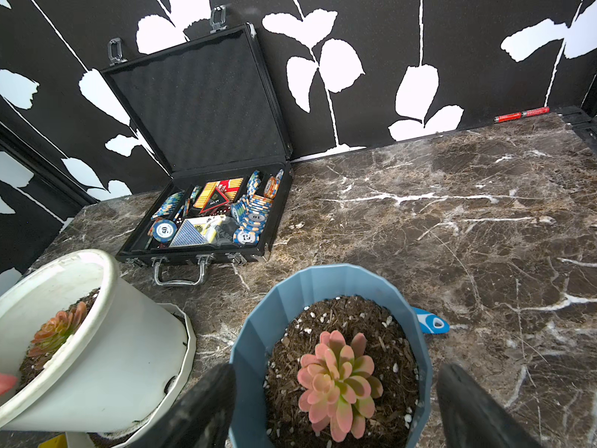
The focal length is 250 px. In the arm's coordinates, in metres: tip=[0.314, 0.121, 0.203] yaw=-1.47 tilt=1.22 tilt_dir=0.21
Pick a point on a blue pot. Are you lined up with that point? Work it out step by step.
Blue pot: pixel (249, 348)
Where the gripper would land if lowered vertically: (372, 416)
Offset right in the image ≈ -0.087 m
Offset up in the image ≈ 0.039 m
Image right, in the arm's axes = (cos(yaw), sin(yaw)) = (cos(-1.47), sin(-1.47)) = (0.101, -0.995)
Image up, in the arm's axes = (-sin(yaw), cos(yaw)) = (0.995, 0.101)
Move = offset right × image right + offset up × image up = -0.087 × (0.101, -0.995) + 0.039 × (0.995, 0.101) = (0.030, 0.091) m
Target = tip + move = (0.314, 0.121) + (0.030, 0.091) = (0.344, 0.212) m
Length of the move = √(0.030² + 0.091²) = 0.096 m
Lined up (within 0.02 m)? 0.096 ≥ 0.02, so no
